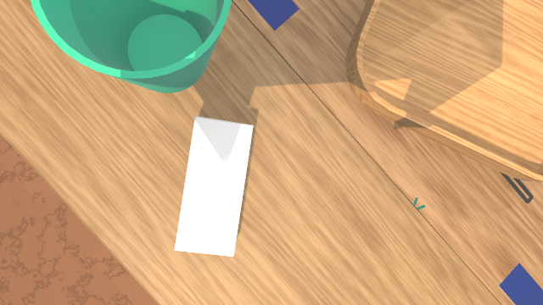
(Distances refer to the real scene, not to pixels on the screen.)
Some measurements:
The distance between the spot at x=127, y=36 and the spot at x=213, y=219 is 130 millimeters.
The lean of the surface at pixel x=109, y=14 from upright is 7 deg.
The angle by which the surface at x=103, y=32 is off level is 83 deg.
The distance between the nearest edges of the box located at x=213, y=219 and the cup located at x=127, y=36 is 19 millimeters.
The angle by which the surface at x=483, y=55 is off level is 0 deg.
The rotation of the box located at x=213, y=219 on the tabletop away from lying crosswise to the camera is 82 deg.
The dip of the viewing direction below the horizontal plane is 81 deg.
